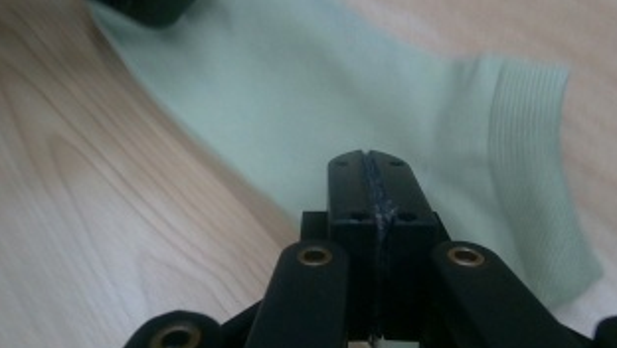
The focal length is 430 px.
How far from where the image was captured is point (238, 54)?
0.16m

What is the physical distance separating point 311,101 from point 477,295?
0.331 feet

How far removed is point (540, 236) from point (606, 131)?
6.2 cm

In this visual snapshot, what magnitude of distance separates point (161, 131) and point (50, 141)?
4.1 centimetres

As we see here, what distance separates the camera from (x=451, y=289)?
65 mm

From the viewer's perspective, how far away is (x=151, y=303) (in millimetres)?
132

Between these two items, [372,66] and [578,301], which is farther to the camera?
[372,66]

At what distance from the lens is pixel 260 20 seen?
15.8 cm

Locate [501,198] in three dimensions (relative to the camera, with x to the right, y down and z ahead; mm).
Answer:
(53, 7, 117)

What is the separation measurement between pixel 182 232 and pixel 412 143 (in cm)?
7.8

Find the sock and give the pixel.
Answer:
(299, 82)

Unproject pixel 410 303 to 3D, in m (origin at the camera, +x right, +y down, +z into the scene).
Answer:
(0.019, 0.024, 0.078)

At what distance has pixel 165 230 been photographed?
0.14 metres

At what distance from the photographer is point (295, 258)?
0.07 metres

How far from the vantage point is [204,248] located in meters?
0.14

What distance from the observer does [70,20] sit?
0.18 m

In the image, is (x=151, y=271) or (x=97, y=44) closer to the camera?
(x=151, y=271)

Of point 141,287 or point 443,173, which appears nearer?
point 443,173
